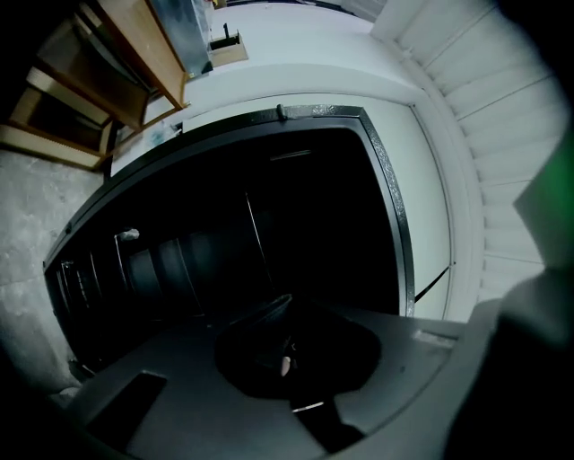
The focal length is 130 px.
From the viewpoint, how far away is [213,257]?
37.6 cm

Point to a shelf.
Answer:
(257, 235)

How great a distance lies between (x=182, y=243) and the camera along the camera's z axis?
1.204ft

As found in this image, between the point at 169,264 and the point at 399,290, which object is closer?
the point at 399,290

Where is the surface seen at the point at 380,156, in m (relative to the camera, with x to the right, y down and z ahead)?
(0.105, -0.083, 0.127)

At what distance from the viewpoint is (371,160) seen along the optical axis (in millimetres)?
125

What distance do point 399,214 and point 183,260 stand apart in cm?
53.3

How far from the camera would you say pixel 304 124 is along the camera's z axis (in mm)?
116

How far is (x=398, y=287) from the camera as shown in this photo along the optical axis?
4.96 inches

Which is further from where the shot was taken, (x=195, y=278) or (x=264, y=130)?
(x=195, y=278)

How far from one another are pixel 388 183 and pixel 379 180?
13 millimetres

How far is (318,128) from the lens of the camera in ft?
0.390

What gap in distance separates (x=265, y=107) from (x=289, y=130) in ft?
2.872

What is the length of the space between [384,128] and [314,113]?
109.1cm

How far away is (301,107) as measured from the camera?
4.53 inches

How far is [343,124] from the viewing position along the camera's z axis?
0.122m

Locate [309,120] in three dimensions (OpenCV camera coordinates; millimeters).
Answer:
(22, -111, 117)
